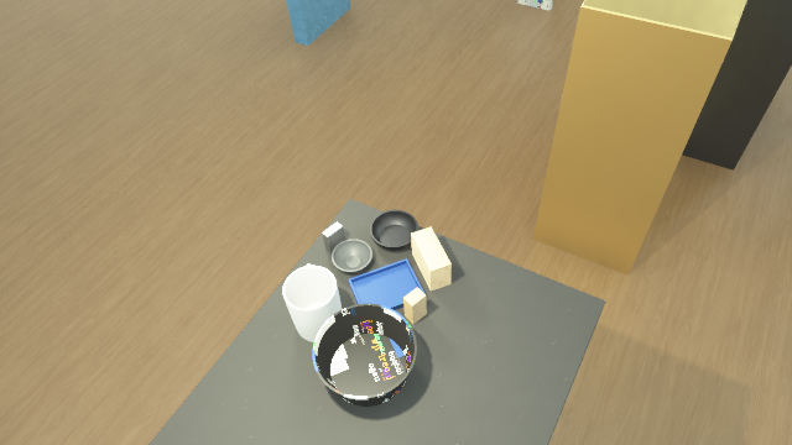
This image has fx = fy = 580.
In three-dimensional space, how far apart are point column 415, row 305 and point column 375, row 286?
0.132 metres
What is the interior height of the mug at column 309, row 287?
0.119 metres
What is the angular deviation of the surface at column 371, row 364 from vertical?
90 deg
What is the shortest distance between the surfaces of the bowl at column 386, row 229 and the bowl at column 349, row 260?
0.014 metres
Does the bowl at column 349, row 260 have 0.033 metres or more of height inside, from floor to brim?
no
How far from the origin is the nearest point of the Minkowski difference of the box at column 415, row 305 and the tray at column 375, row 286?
0.009 metres
